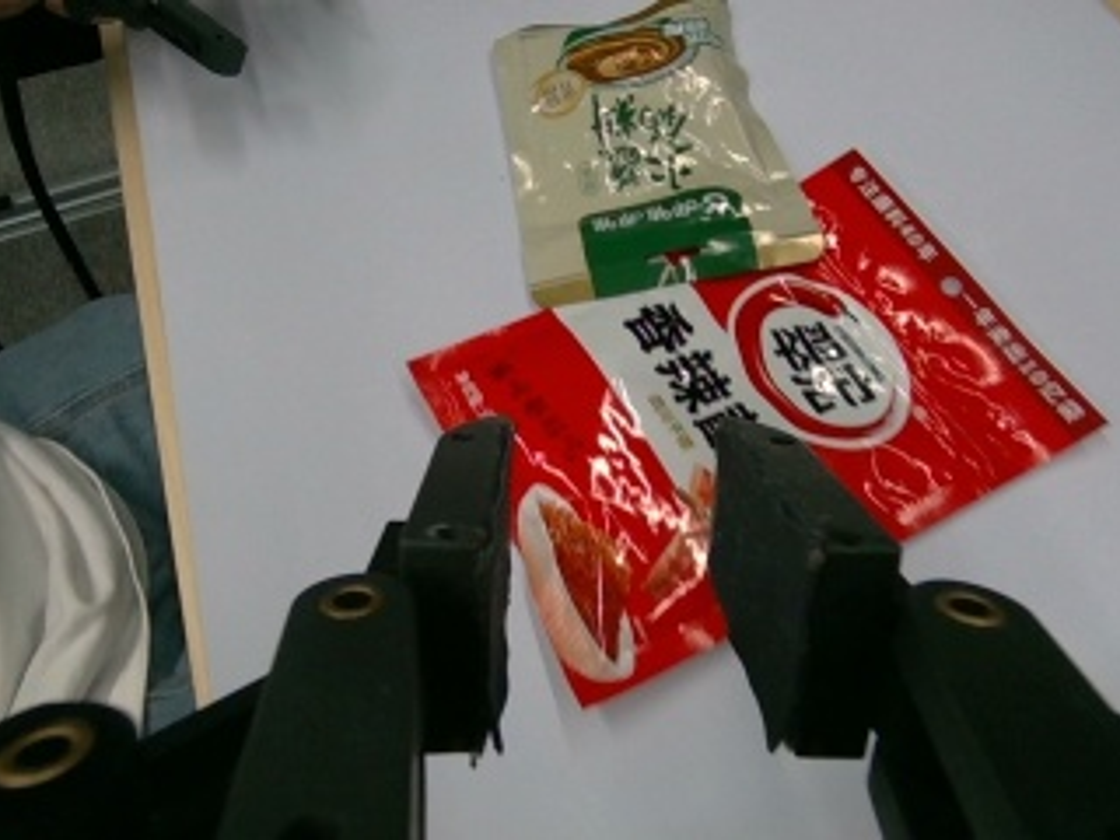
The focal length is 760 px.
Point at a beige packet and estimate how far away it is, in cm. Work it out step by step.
Pixel: (645, 148)
Edge pixels: (513, 170), (765, 126)
Apparent size = sqrt((765 - 513)**2 + (170 - 126)**2) = 256 px
Actual size ~ 12.4 cm
Distance from the camera = focal length * actual size / apparent size = 760 * 12.4 / 256 = 36.8 cm
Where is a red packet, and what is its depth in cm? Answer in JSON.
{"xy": [848, 376], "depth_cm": 31.3}
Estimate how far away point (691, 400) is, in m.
0.304
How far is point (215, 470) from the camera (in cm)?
31.9
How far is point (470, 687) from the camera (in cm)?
7.4
